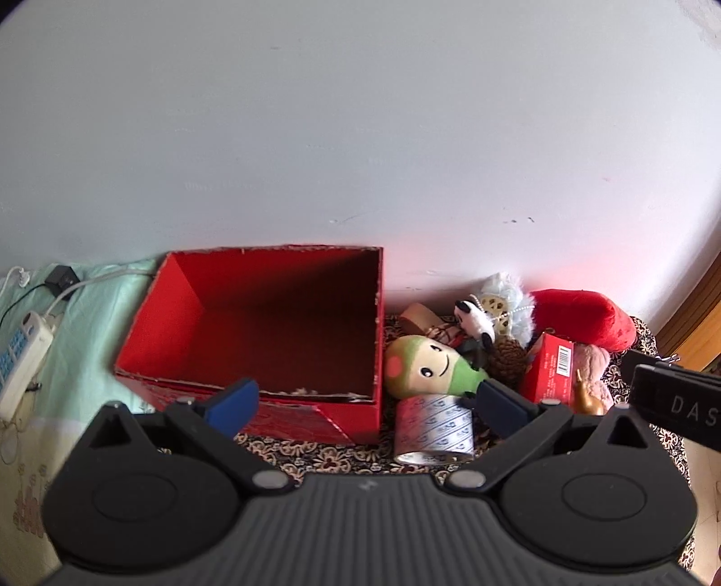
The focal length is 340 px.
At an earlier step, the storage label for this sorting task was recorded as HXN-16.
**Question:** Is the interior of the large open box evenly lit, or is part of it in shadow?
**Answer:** Part of the interior is in shadow.

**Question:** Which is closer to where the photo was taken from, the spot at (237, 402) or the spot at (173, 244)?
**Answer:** The spot at (237, 402)

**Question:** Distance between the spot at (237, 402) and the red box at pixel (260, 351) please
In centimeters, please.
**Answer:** Approximately 34.7 cm

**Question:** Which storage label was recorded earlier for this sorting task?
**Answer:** HXN-16

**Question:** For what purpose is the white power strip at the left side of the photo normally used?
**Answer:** Supplying electricity to several devices

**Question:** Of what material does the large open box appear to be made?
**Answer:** Cardboard

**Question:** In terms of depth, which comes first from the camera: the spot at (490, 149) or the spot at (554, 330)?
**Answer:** The spot at (490, 149)

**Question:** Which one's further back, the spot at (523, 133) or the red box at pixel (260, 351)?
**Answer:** The red box at pixel (260, 351)

